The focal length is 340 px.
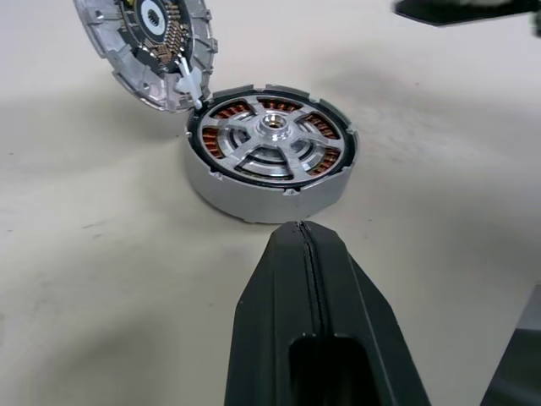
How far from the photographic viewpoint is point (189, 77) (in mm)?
180

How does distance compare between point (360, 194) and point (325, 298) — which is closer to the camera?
point (325, 298)

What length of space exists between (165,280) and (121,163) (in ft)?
0.271

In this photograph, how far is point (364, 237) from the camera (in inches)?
6.64

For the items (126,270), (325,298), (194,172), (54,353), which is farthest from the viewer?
(194,172)

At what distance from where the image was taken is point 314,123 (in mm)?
196

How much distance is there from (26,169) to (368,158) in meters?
0.197

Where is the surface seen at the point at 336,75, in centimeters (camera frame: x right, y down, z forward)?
(5.4, -11.0, 28.1)

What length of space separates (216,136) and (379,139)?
11.2 centimetres

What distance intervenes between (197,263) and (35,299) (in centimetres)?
6.5

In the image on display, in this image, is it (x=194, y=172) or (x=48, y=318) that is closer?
(x=48, y=318)

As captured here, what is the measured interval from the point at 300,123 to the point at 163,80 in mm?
77

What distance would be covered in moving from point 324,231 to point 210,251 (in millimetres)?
82

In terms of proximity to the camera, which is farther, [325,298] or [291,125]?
[291,125]

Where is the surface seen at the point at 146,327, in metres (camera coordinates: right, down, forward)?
(-0.048, 0.048, 0.128)

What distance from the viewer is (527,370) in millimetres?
133

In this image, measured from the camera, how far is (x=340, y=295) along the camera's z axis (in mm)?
64

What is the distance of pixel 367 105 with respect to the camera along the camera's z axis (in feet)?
0.834

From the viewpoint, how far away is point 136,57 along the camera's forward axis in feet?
0.504

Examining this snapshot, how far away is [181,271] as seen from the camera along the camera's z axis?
146mm

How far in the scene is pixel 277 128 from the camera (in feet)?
0.598

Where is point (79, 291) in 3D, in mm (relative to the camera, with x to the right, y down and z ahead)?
(-79, 36, 136)

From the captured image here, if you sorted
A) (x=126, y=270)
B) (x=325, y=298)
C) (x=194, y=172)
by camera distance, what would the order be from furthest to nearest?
1. (x=194, y=172)
2. (x=126, y=270)
3. (x=325, y=298)
